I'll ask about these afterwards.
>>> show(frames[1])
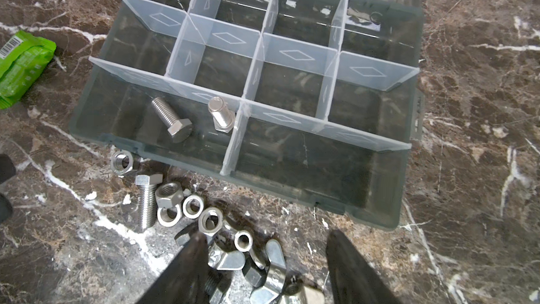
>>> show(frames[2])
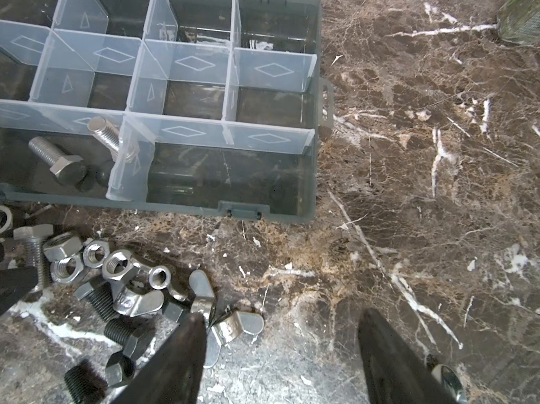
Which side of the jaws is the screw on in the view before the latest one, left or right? Left
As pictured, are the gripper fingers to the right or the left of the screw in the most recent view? Right
